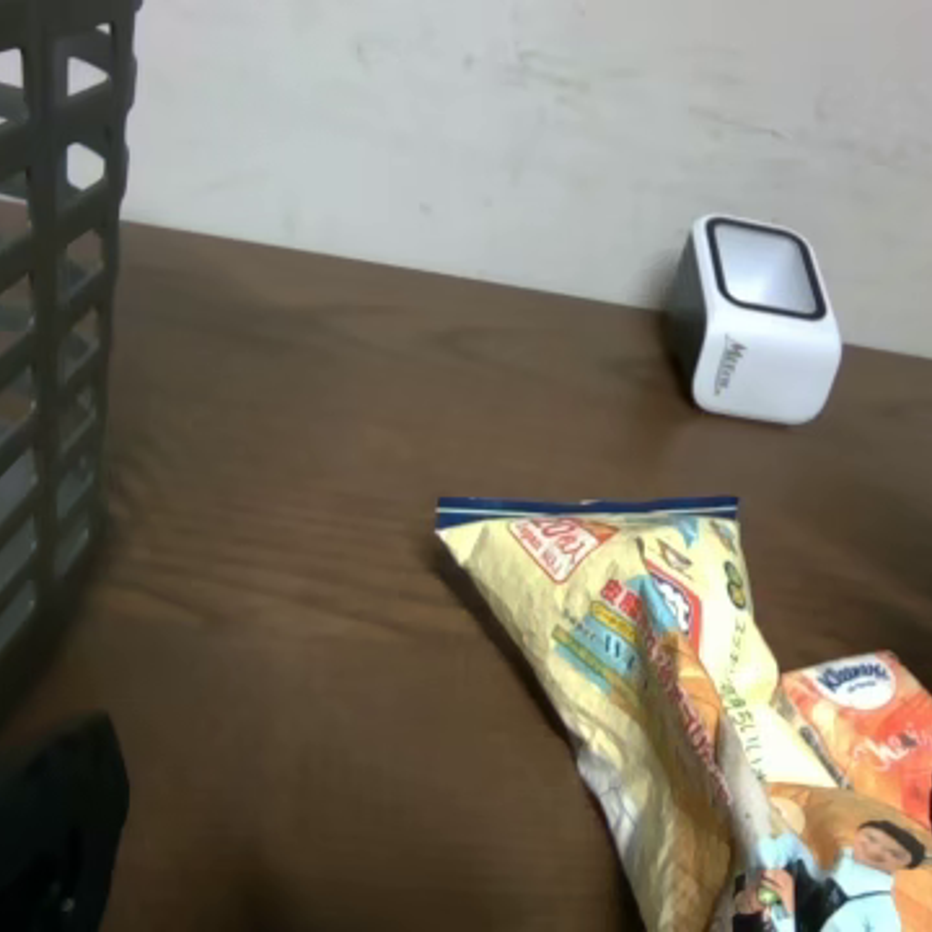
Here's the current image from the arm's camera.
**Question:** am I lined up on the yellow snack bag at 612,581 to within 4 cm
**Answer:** no

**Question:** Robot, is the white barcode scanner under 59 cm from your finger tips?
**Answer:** yes

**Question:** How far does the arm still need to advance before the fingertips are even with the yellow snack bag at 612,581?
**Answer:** 17.6 cm

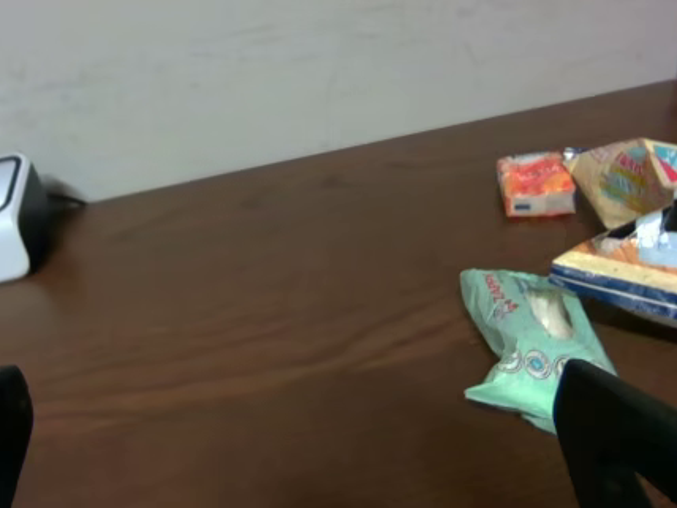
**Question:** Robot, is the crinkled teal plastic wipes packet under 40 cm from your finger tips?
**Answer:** yes

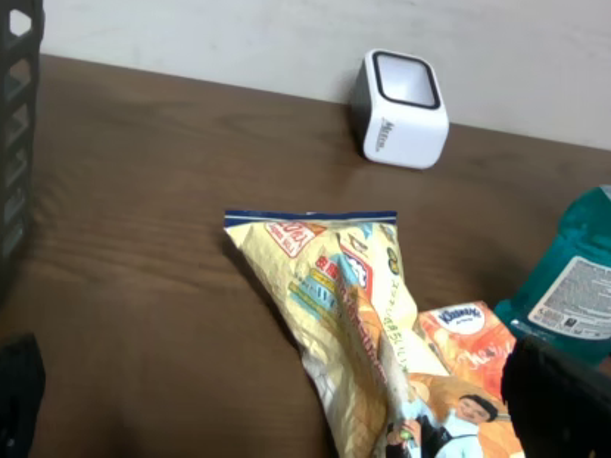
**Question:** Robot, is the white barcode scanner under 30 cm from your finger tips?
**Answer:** no

